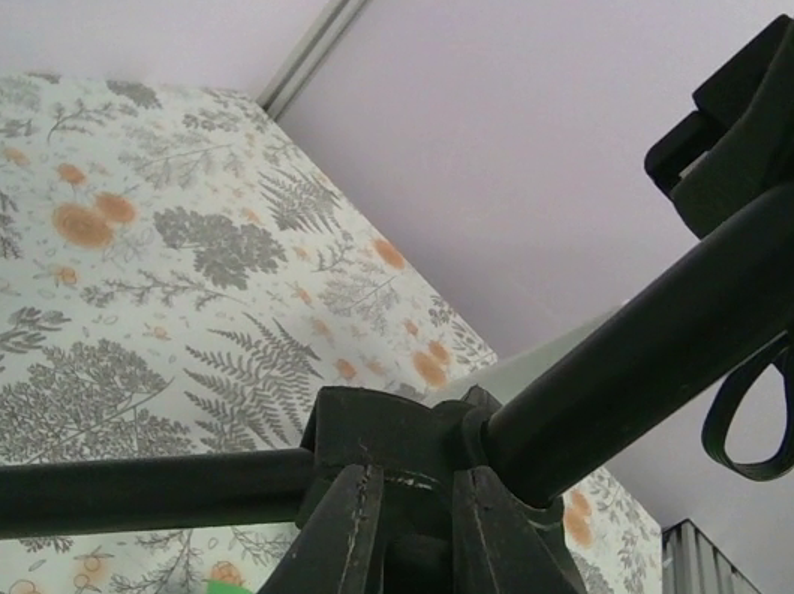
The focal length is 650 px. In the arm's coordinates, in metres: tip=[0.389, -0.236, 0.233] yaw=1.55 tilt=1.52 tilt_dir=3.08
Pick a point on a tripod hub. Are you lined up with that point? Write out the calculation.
Tripod hub: pixel (391, 427)
Where the gripper would land if it went straight down: (395, 522)
Offset right in the picture ≈ -0.001 m
Offset up in the picture ≈ 0.020 m
Picture right, in the arm's axes = (cos(yaw), sin(yaw)) = (cos(1.55), sin(1.55)) = (0.021, 1.000)
Picture up, in the arm's axes = (-sin(yaw), cos(yaw)) = (-1.000, 0.021)
Move = offset right × picture right + offset up × picture up = -0.001 × (0.021, 1.000) + 0.020 × (-1.000, 0.021) = (-0.020, -0.001) m
Goal = tip + move = (0.389, -0.236) + (-0.020, -0.001) = (0.369, -0.237) m
Length of the move = √((-0.020)² + (-0.001)²) = 0.02002 m
Lined up (within 0.02 m)? 0.02002 ≥ 0.02, so no
